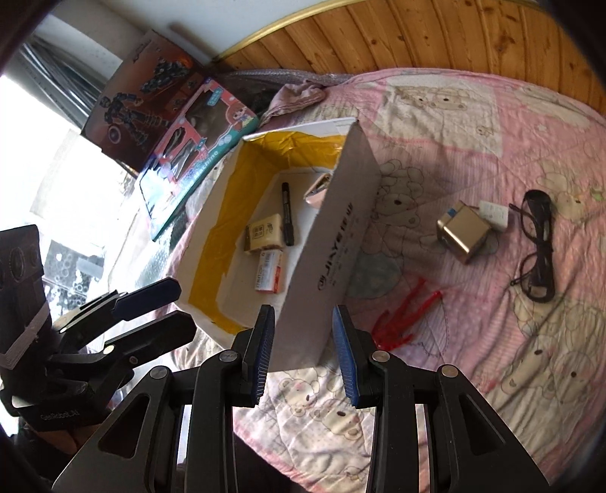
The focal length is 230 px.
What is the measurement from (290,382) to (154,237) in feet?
1.93

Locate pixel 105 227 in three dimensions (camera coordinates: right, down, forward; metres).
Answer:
(-4.464, -0.545, 3.983)

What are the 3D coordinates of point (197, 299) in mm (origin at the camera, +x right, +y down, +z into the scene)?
(-178, 83, 376)

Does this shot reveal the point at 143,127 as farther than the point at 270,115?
Yes

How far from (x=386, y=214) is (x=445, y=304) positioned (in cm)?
15.2

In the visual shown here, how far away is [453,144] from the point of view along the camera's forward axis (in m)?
0.29

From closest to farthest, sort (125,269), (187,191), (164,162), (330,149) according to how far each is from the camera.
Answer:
(330,149)
(187,191)
(164,162)
(125,269)

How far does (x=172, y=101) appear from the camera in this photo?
582mm

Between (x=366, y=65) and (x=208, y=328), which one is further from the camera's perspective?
(x=366, y=65)

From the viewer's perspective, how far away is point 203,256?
1.239 feet

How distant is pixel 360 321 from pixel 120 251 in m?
4.95

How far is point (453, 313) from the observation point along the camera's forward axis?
225 mm

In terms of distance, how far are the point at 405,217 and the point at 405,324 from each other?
0.15 meters

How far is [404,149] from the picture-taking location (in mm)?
340

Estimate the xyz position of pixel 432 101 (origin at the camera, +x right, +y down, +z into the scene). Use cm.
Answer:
(26.3, -29.6, 33.6)

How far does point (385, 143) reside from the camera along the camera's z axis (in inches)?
14.08

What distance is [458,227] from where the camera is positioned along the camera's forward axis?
0.708ft

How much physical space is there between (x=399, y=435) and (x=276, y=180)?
46.9cm

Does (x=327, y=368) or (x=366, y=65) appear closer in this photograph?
(x=327, y=368)

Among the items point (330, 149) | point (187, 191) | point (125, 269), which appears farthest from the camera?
point (125, 269)

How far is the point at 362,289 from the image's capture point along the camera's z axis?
300mm

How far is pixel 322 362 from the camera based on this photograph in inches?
11.34

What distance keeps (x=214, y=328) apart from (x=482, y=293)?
33.1 cm
